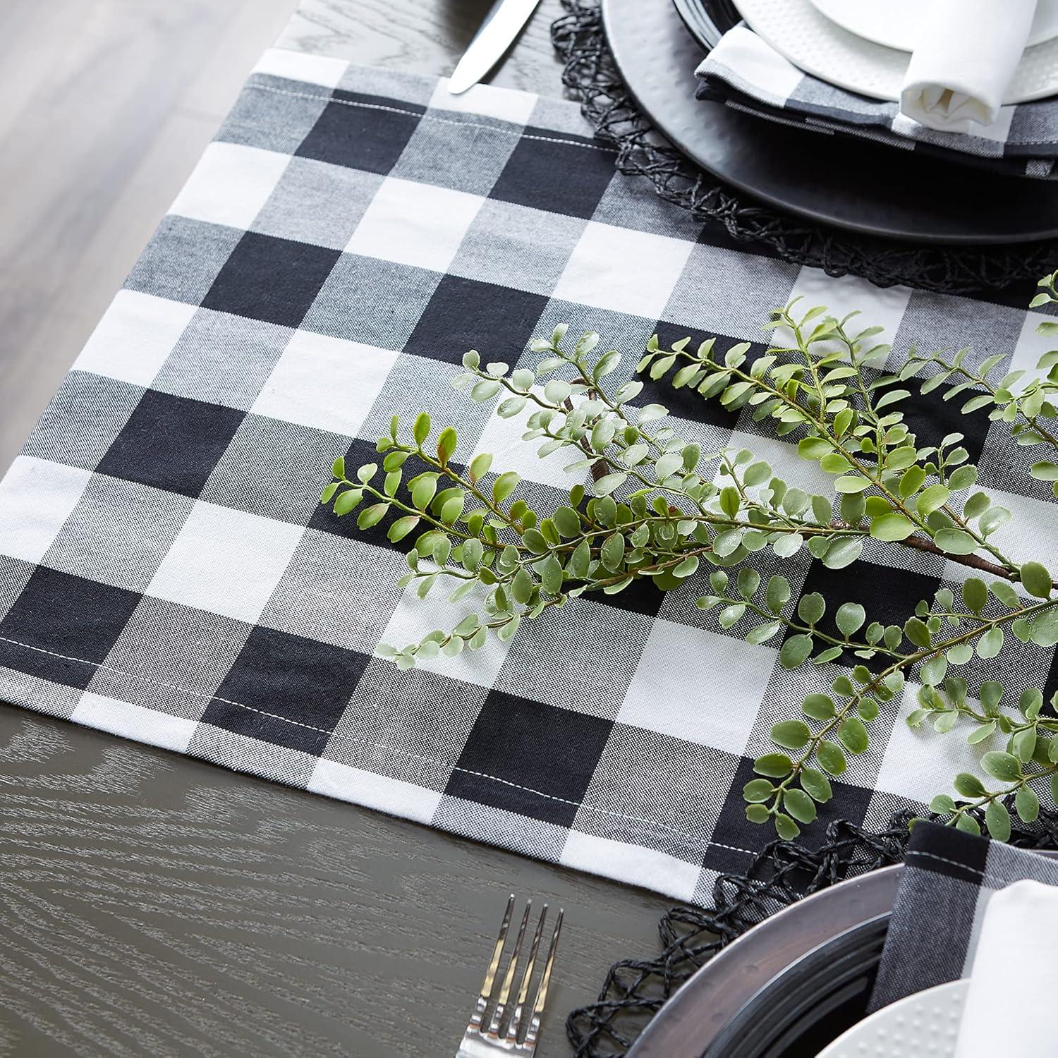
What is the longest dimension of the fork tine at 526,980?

2.0 inches

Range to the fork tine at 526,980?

23.6 inches

